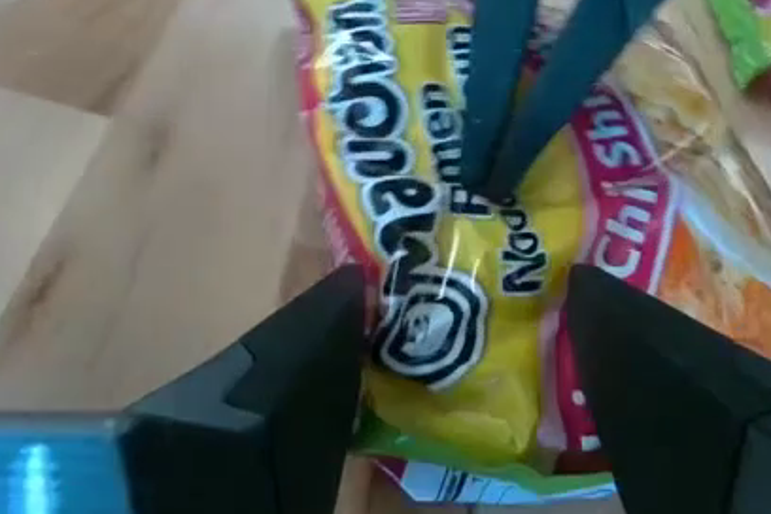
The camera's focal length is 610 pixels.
> How far back from the lens is the packet at <435, 314>? Give it in cm. Roughly is fine.
10
